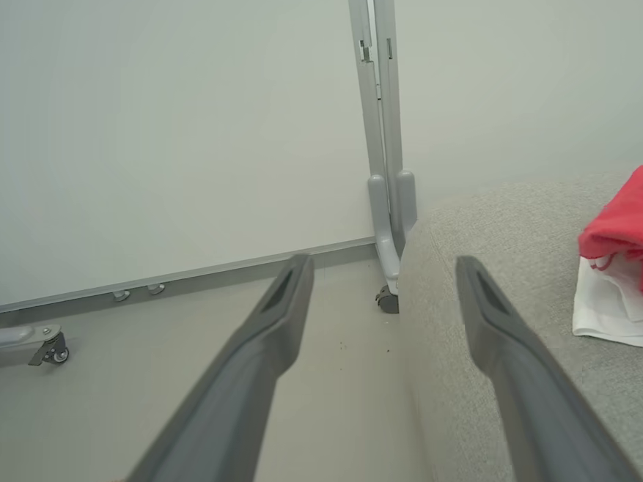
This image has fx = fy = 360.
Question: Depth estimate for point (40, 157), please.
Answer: 29.1 inches

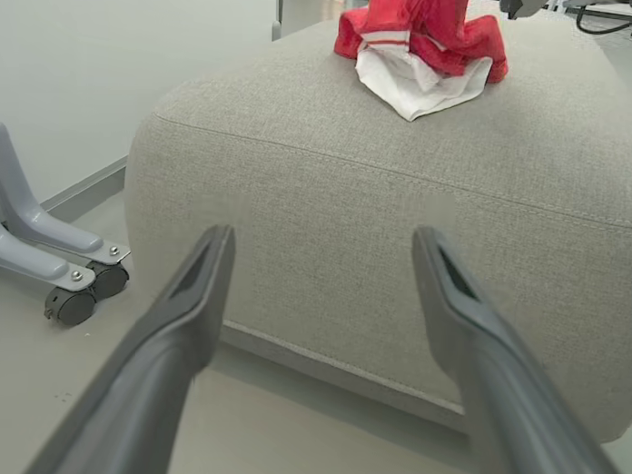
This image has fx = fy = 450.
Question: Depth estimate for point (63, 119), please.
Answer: 28.6 inches

